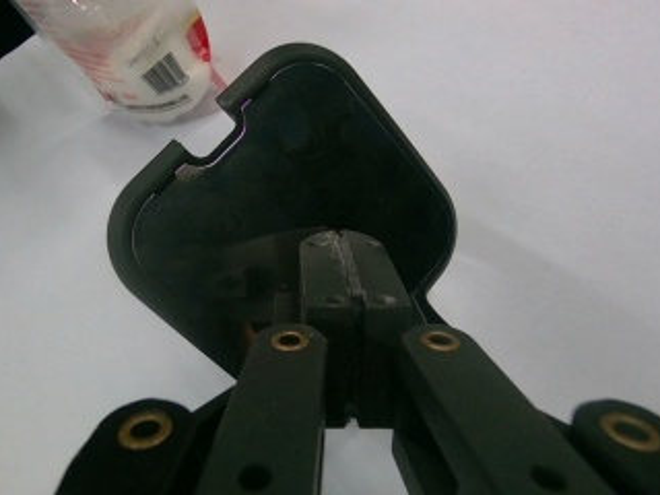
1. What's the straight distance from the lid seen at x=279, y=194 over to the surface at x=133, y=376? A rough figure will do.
17 centimeters
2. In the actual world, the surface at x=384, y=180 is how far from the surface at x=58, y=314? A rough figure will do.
24 centimeters
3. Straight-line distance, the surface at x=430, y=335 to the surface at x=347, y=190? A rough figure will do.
6 centimeters
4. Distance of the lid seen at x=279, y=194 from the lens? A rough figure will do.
12 centimeters
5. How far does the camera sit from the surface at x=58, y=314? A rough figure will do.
27 centimeters
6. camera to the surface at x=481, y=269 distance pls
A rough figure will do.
22 centimeters
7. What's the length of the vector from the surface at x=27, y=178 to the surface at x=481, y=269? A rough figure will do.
34 centimeters
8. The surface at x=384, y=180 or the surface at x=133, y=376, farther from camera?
the surface at x=133, y=376
